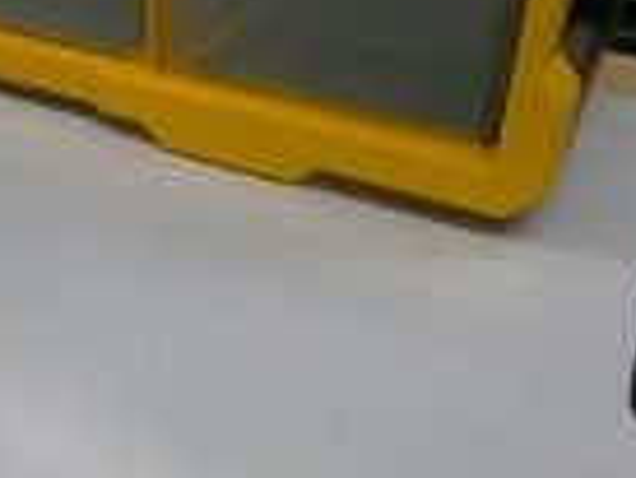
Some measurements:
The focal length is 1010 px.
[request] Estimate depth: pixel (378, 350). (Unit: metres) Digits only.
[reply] 0.274
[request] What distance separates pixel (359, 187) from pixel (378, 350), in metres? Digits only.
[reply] 0.083
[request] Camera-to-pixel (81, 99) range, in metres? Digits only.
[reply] 0.378
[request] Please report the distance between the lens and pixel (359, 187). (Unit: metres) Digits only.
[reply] 0.344
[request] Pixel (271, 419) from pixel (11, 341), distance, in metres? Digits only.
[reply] 0.071
